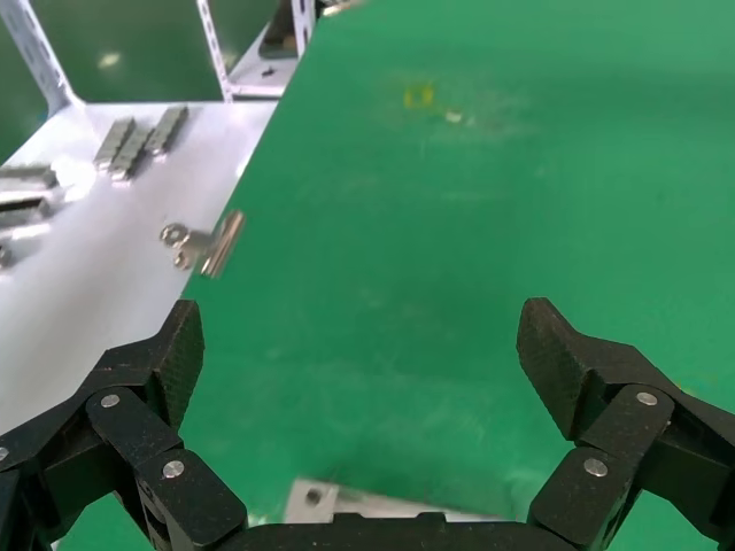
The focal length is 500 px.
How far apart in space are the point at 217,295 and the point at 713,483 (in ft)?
1.06

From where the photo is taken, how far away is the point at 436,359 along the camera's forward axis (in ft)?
1.07

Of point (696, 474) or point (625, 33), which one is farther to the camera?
point (625, 33)

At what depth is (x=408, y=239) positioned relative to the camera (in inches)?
15.88

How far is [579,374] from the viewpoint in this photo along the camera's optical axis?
0.408 feet

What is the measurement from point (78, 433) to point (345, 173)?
15.31 inches

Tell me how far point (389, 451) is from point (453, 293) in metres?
0.13

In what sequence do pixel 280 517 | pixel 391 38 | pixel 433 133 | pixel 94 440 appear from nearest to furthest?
pixel 94 440 → pixel 280 517 → pixel 433 133 → pixel 391 38

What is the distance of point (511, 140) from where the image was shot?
1.601 ft

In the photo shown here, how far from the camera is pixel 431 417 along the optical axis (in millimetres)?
299

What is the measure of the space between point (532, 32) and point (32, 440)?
0.70 m

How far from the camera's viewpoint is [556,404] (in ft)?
0.45

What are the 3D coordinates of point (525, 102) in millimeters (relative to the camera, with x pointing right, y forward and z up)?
(161, 532, 178)

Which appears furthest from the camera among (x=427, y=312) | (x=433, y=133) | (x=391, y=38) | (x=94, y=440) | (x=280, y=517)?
(x=391, y=38)

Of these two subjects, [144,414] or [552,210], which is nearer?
[144,414]

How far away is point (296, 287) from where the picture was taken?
37.1cm

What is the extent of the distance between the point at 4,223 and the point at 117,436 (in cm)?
63.1

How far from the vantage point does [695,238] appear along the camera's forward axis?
0.39 m

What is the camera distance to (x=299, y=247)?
15.75 inches

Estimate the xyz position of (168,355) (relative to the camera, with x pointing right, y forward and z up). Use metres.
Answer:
(-0.050, 0.122, -0.020)

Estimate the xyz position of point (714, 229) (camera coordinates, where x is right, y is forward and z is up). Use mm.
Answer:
(262, 401, 35)

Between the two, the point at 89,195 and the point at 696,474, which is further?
the point at 89,195

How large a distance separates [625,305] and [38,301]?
21.13 inches
